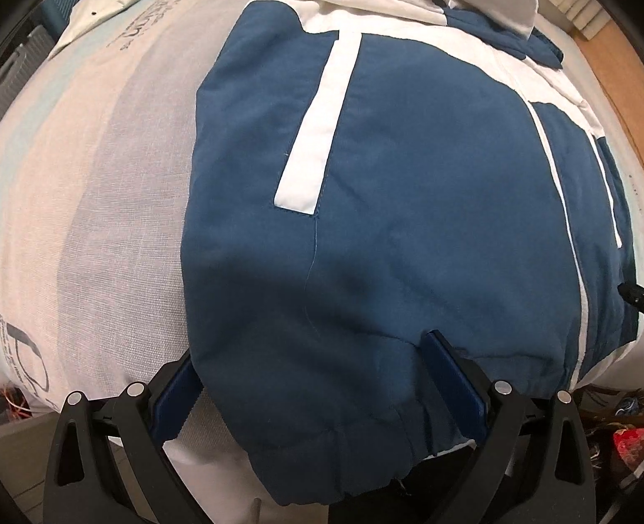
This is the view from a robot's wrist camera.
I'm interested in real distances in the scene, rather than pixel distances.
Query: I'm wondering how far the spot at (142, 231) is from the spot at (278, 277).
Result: 8.7 cm
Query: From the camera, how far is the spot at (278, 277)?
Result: 10.3 cm
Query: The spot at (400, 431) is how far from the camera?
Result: 9.4 cm
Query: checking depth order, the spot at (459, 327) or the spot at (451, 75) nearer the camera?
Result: the spot at (459, 327)
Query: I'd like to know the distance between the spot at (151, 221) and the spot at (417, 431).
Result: 17.6 cm
